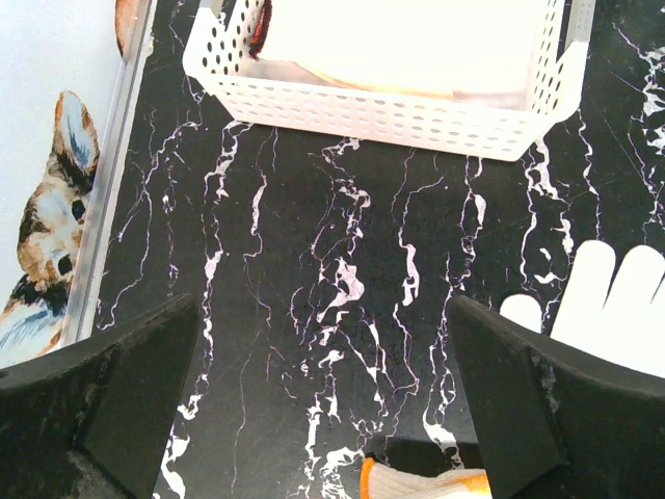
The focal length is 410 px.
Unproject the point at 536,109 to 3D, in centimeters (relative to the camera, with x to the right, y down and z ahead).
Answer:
(17.2, -11.7, 32.8)

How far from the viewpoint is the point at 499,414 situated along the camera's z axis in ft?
0.348

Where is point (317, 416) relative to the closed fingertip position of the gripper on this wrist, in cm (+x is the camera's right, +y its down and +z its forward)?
(-0.5, 11.4, 18.2)

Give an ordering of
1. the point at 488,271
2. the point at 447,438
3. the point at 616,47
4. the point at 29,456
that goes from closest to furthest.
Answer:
the point at 29,456 → the point at 447,438 → the point at 488,271 → the point at 616,47

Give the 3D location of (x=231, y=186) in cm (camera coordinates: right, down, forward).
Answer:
(-8.9, -6.3, 38.8)

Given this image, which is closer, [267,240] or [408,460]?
[408,460]

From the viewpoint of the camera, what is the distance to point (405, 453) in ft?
1.036

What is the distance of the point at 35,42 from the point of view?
377 mm

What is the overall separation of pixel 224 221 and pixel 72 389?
31.2 cm

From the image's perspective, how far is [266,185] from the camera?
1.256ft

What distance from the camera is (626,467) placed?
0.063m

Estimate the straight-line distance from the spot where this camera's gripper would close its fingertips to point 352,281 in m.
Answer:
0.204

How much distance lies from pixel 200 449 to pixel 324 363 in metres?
0.128

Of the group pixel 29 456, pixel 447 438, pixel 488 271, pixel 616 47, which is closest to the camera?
pixel 29 456

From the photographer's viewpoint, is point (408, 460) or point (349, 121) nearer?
point (408, 460)

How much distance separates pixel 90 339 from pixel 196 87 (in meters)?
0.379

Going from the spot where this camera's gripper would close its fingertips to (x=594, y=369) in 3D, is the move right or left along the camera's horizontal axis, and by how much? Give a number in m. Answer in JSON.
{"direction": "right", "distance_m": 0.054}

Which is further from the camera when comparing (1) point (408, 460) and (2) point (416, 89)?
(2) point (416, 89)

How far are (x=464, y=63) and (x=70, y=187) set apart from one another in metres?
0.417

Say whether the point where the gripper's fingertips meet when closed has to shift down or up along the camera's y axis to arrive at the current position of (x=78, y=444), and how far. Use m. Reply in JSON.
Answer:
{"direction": "down", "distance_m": 0.019}

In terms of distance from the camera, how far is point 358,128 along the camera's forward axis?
13.97 inches

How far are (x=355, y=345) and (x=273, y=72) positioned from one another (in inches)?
10.75

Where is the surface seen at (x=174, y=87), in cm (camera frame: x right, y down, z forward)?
(-15.7, -17.3, 42.3)

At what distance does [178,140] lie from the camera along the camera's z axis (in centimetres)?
40.8

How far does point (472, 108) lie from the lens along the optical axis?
0.284m

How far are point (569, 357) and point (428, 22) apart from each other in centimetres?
38.7

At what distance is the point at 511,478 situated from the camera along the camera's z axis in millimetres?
100
